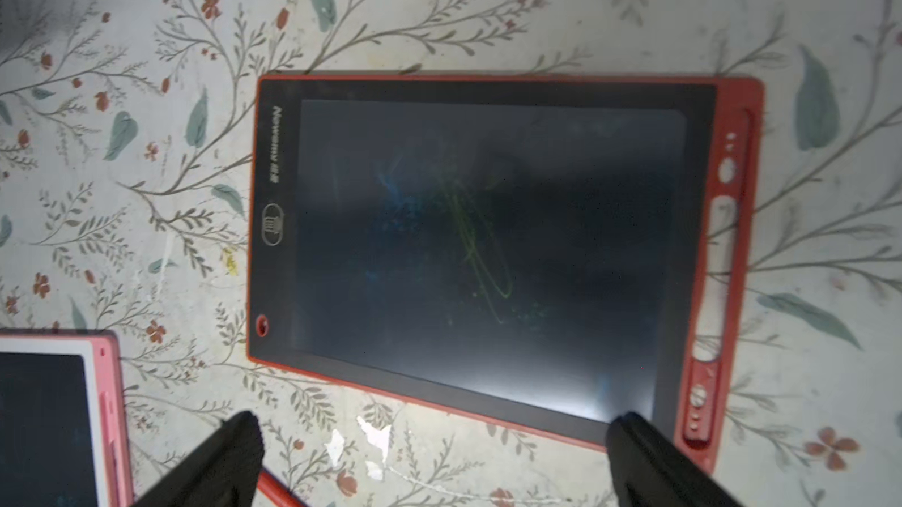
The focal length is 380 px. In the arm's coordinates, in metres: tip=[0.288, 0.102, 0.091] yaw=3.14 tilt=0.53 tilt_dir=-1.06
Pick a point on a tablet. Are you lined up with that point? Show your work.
Tablet: pixel (489, 269)
Spot straight below the gripper: (492, 336)
Offset right in the image ≈ -0.001 m
Offset up in the image ≈ 0.029 m
Image right, in the arm's axes = (cos(yaw), sin(yaw)) = (cos(3.14), sin(3.14)) = (-1.000, 0.002)
Image up, in the arm's axes = (-sin(yaw), cos(yaw)) = (-0.002, -1.000)
Move = offset right × image right + offset up × image up = -0.001 × (-1.000, 0.002) + 0.029 × (-0.002, -1.000) = (0.001, -0.029) m
Target = tip + move = (0.288, 0.102) + (0.001, -0.029) = (0.289, 0.073) m
Length of the move = √(0.001² + (-0.029)²) = 0.029 m
Lined up (within 0.02 m)? 0.029 ≥ 0.02, so no
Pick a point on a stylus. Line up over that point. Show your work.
Stylus: pixel (274, 491)
Spot straight below the gripper: (492, 336)
Offset right in the image ≈ -0.120 m
Offset up in the image ≈ -0.091 m
Image right, in the arm's axes = (cos(yaw), sin(yaw)) = (cos(3.14), sin(3.14)) = (-1.000, 0.002)
Image up, in the arm's axes = (-sin(yaw), cos(yaw)) = (-0.002, -1.000)
Move = offset right × image right + offset up × image up = -0.120 × (-1.000, 0.002) + (-0.091) × (-0.002, -1.000) = (0.120, 0.091) m
Target = tip + move = (0.288, 0.102) + (0.120, 0.091) = (0.408, 0.193) m
Length of the move = √(0.120² + 0.091²) = 0.151 m
Lined up before the move (within 0.02 m)? 0.151 ≥ 0.02, so no
